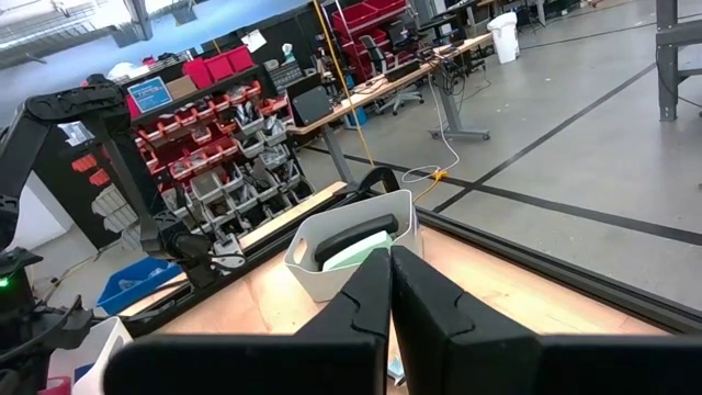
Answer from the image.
checking depth order, the spot at pixel [509, 213] or the spot at pixel [445, 81] nearer the camera?
spot at pixel [509, 213]
What's the camera's distance to the spot at pixel [59, 108]? I need it in m.
0.51
Tell me the distance between the spot at pixel [562, 297] and the spot at pixel [509, 213]. I need it in m.
1.77
How much is the distance from the spot at pixel [246, 100] to the spot at pixel [445, 81]? I need it in m.
1.70
Tell me if the spot at pixel [562, 297] is beyond 0.62 m from the camera. (yes/no)
No.
What distance is the spot at pixel [246, 100] from the camera at? I need it in m.
2.24
Less than 0.75 m between the lens and the spot at pixel [579, 247]? (yes/no)
No.
Estimate the camera's range to the spot at pixel [268, 47]. I need it in m.
4.77
